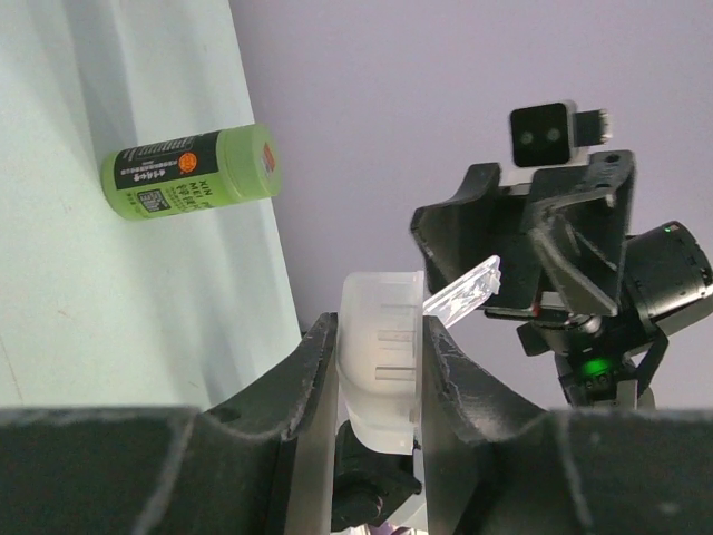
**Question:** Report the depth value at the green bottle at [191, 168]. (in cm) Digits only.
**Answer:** 31.3

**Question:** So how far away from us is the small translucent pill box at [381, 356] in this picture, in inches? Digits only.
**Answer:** 5.0

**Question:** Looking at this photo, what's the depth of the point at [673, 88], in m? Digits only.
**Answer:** 0.597

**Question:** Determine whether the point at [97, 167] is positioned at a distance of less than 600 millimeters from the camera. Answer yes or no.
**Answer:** Yes

